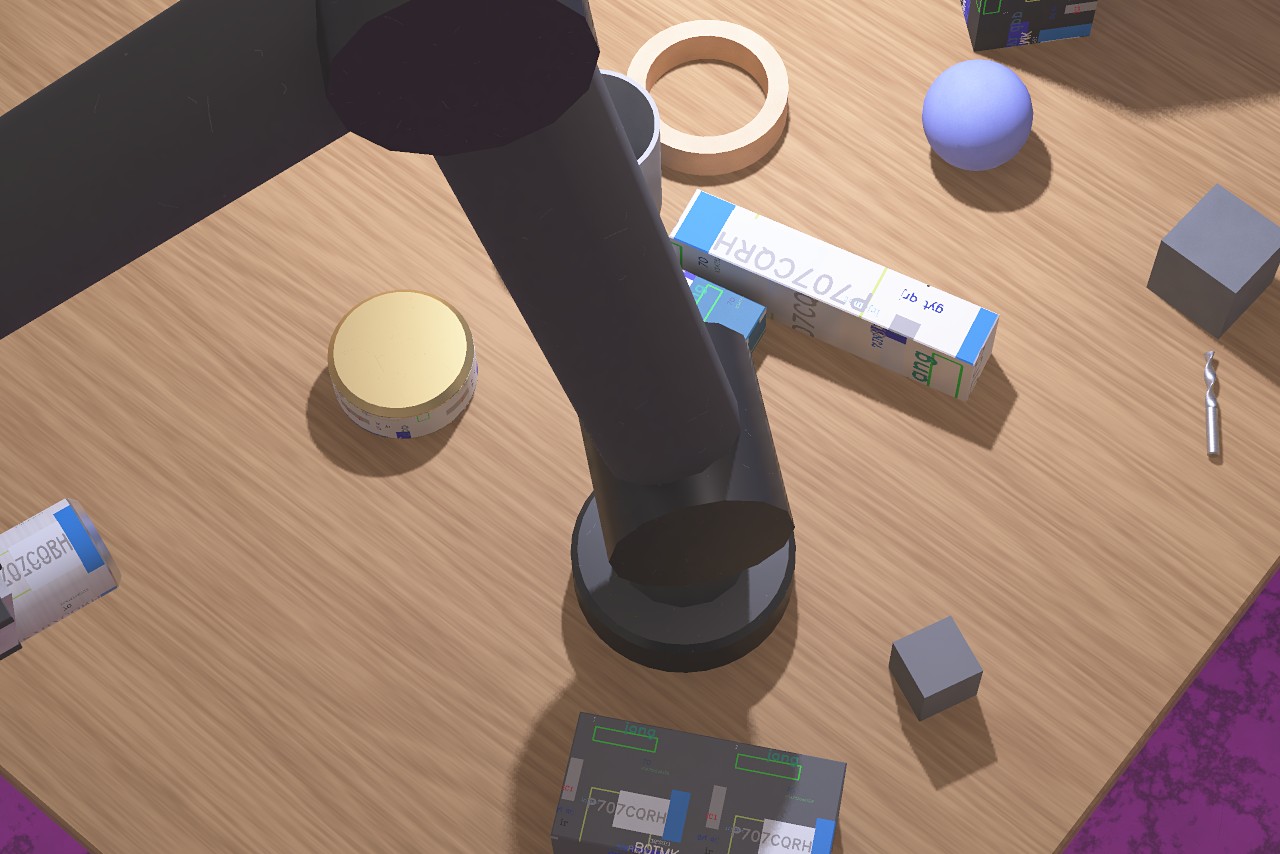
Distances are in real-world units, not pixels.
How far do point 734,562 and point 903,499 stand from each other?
0.18m

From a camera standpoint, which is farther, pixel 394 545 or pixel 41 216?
pixel 394 545

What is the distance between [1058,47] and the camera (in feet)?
4.99

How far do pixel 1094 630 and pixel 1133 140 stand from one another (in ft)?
1.08

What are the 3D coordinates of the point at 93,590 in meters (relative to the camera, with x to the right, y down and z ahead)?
(-0.277, 0.083, 1.221)

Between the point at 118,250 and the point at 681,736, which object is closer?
the point at 118,250

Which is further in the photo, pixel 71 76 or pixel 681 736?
pixel 681 736

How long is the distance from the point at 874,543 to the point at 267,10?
0.62 m

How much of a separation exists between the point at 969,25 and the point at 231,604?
586 mm

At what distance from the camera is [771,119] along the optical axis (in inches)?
57.87

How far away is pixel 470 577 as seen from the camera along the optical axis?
53.51 inches

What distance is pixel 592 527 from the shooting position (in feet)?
4.37

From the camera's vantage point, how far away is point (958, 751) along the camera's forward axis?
1.30 metres

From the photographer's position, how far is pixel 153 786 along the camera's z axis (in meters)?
1.31

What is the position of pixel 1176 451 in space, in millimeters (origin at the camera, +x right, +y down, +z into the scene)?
(309, 14, 1386)

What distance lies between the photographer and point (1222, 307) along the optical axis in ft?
4.57

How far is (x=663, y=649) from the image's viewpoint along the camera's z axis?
1302 mm
